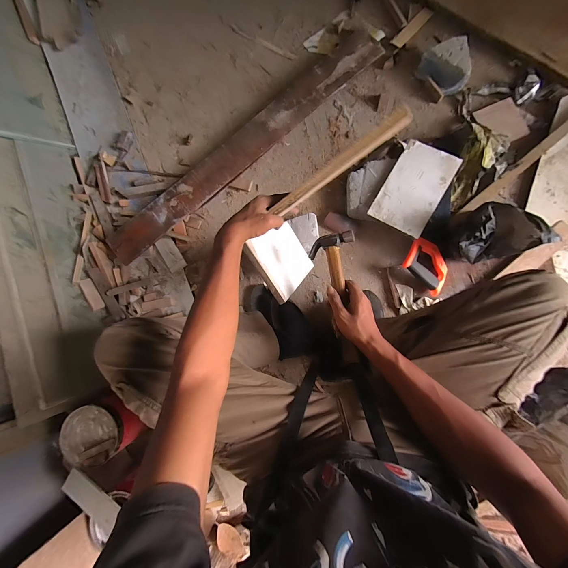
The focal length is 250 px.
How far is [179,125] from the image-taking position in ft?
2.961

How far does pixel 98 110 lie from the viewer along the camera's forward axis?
94.5cm

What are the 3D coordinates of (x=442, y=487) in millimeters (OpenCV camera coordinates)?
(201, 258, 321)

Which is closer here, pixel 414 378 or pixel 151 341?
pixel 414 378

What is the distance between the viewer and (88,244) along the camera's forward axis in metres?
0.822

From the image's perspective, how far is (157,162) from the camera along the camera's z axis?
892mm

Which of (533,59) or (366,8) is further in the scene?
(366,8)

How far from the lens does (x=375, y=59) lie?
807 mm

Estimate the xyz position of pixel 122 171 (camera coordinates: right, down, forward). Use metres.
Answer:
(-0.563, -0.391, 0.883)

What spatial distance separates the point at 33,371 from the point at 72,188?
598 millimetres

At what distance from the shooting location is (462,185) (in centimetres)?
73.4

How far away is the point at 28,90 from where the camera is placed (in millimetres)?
893

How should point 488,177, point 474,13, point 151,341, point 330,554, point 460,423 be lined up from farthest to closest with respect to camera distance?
point 474,13
point 488,177
point 151,341
point 460,423
point 330,554

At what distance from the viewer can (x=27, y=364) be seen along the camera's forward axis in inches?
25.70

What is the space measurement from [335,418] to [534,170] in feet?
2.849

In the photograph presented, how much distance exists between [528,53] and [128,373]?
1.317m

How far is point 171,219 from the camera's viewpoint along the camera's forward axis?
0.803 metres

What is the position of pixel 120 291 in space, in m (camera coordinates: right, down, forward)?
(-0.526, 0.025, 0.816)

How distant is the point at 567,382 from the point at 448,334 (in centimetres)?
22.7

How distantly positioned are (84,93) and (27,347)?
3.082ft

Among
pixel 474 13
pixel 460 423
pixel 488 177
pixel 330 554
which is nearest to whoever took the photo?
pixel 330 554

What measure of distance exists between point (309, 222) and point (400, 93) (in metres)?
0.520

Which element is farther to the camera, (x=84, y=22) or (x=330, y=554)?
(x=84, y=22)
